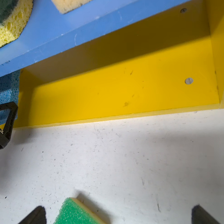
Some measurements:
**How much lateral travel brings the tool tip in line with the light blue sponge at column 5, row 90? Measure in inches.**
9.1 in to the left.

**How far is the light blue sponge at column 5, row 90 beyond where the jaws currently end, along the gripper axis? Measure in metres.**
Around 0.252 m to go.

